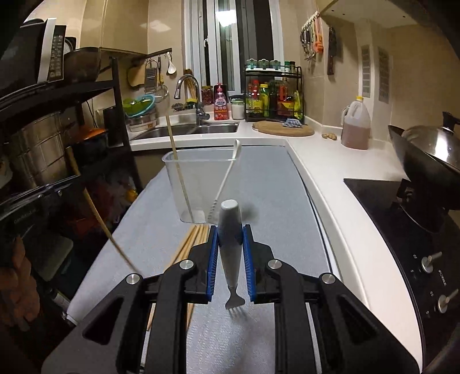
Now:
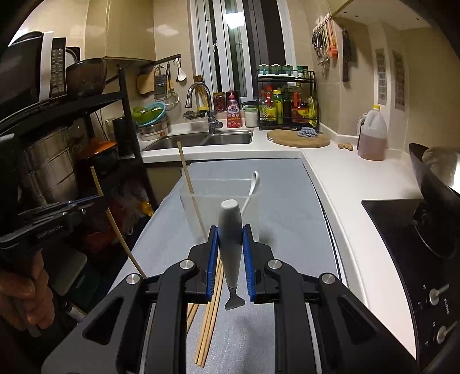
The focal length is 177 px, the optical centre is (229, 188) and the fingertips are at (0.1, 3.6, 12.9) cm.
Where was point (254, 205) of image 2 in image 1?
[235, 177]
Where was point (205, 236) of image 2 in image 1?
[190, 213]
